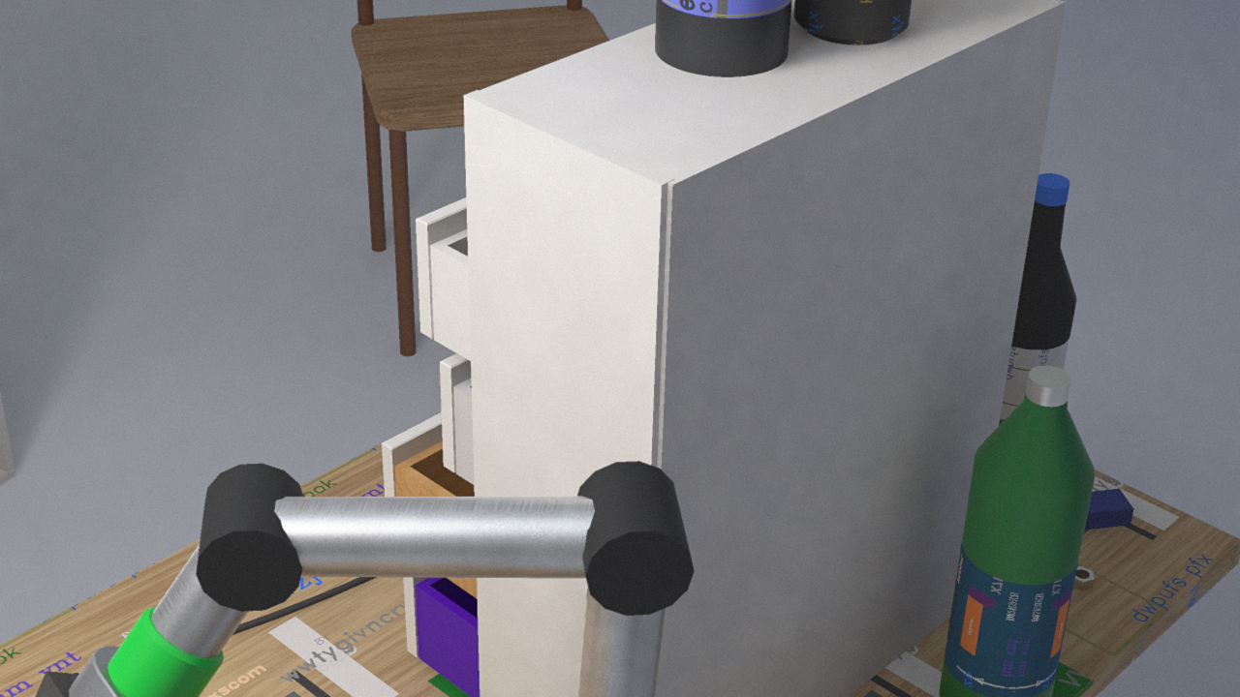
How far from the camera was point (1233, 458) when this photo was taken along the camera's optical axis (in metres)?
2.985

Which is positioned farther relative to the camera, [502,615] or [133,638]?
[502,615]

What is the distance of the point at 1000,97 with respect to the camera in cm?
128.1

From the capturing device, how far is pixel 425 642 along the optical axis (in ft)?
4.843

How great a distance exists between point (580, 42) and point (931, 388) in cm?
194.7

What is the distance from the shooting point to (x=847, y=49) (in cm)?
121.5

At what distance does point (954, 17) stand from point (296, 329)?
2.159 meters

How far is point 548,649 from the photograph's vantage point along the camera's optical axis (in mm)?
1313

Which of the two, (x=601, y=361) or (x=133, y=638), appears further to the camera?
(x=601, y=361)

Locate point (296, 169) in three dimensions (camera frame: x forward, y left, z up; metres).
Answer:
(3.788, 0.667, 0.369)

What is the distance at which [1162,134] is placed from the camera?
13.188 feet

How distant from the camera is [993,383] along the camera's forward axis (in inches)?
57.20

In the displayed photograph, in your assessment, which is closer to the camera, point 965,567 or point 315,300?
point 965,567

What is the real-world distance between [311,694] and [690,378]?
0.515 meters

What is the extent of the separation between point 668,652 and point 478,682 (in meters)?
0.248

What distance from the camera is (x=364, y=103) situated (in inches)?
131.59

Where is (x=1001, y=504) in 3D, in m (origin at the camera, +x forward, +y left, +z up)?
(1.339, -0.278, -0.114)
